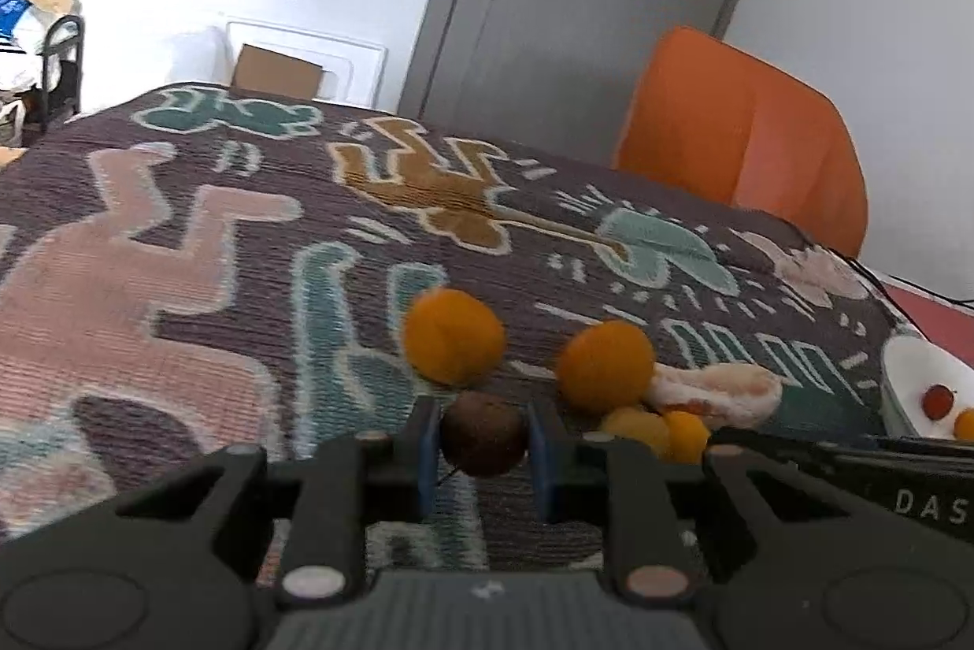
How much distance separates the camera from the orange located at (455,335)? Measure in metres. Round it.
0.21 metres
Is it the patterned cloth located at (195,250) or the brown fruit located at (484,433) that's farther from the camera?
The patterned cloth
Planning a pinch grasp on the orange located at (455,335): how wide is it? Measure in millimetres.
39 millimetres
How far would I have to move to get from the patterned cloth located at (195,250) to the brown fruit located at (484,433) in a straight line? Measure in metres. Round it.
0.17 metres
